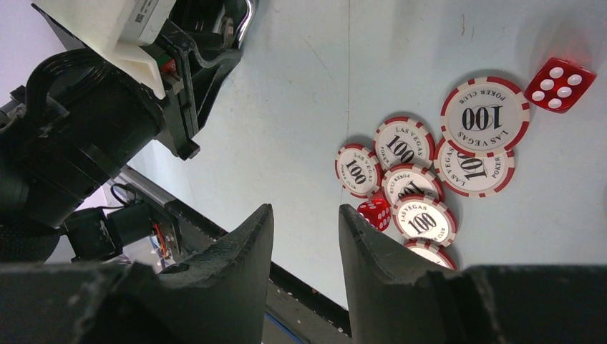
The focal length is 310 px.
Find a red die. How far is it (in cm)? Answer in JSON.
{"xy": [561, 82], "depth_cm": 11.9}
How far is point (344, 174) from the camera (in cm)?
22.6
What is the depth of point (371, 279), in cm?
7.0
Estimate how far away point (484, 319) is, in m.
0.032
